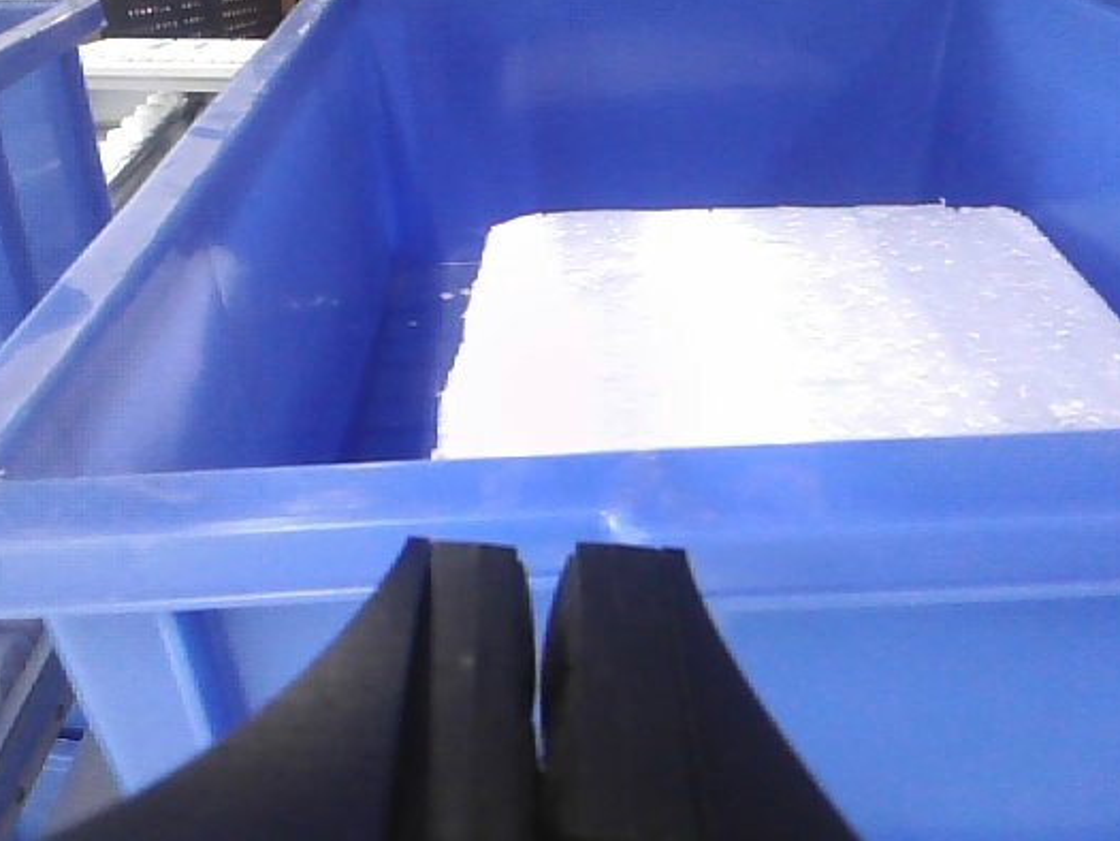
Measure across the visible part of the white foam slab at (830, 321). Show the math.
Physical span: about 23.6 cm
Edge pixels: (463, 337), (1108, 309)
Span in the image = sqrt((1108 - 463)^2 + (337 - 309)^2) = 646 px
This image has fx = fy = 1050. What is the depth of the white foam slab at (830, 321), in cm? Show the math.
Distance from the camera = focal length * physical span / span in the image = 1050 * 23.6 / 646 = 38.4 cm
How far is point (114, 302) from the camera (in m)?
0.236
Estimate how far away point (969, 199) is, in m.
0.551
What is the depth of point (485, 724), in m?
0.089
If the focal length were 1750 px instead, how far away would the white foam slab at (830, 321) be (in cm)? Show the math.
Distance from the camera = focal length * physical span / span in the image = 1750 * 23.6 / 646 = 63.9 cm
